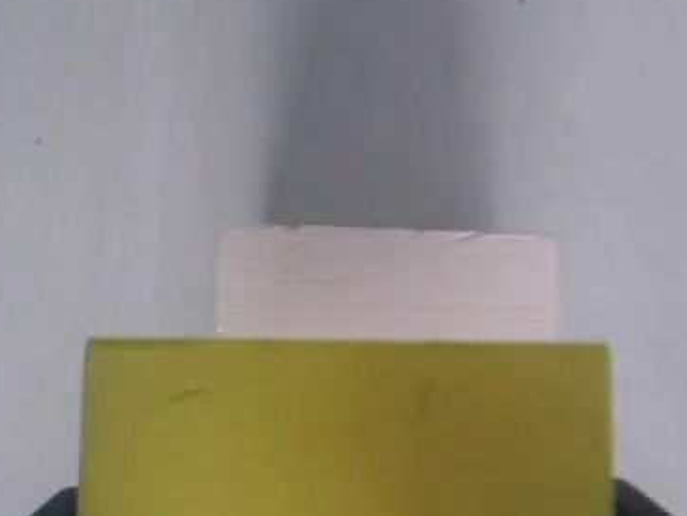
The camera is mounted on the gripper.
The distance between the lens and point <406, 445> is 10.0 cm.
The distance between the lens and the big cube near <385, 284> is 22.0 cm.
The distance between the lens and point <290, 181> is 30.9 cm.
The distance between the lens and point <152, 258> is 30.3 cm.
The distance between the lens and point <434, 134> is 31.3 cm.
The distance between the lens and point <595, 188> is 30.9 cm.
